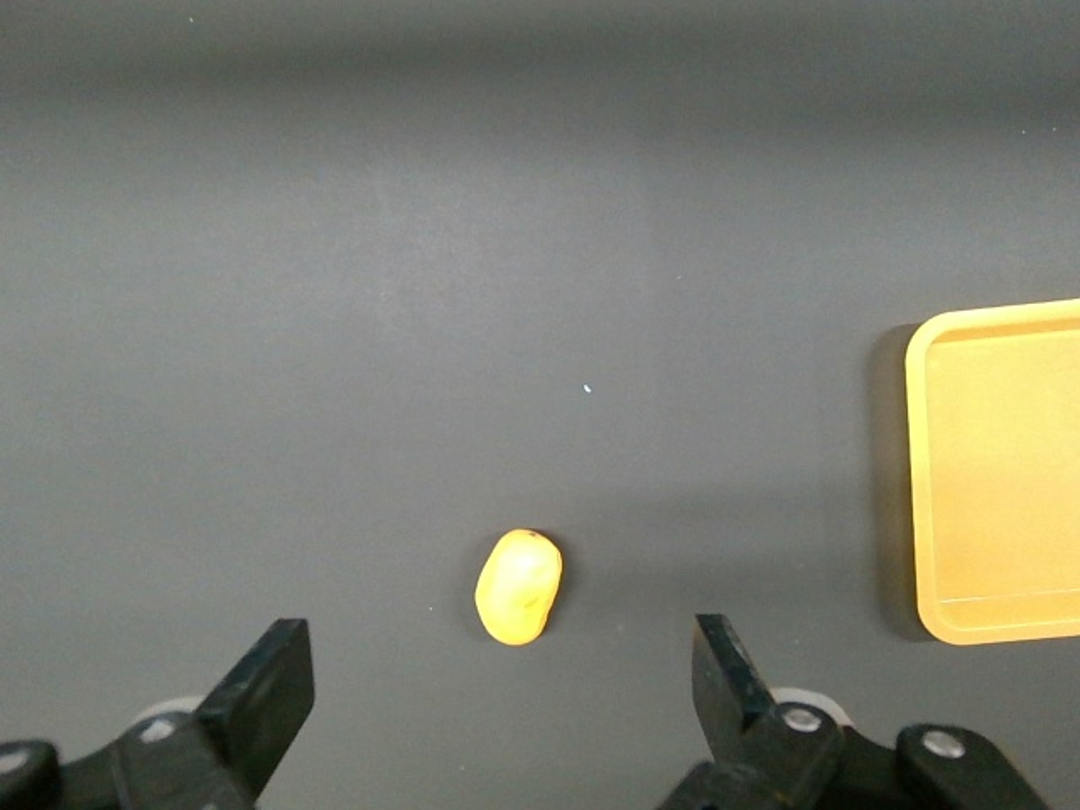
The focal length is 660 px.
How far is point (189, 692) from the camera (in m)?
0.558
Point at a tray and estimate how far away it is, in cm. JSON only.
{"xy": [999, 481], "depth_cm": 52.1}
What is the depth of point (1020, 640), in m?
0.537
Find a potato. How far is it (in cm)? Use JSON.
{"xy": [518, 588], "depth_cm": 48.8}
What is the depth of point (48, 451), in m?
0.542
